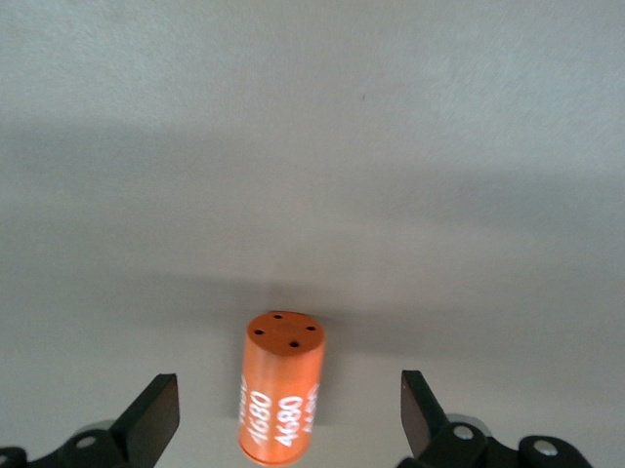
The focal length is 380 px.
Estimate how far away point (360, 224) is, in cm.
21.8
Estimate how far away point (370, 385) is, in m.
0.252
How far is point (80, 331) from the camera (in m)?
0.237
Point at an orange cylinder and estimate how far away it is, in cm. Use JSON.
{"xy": [285, 341], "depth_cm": 20.9}
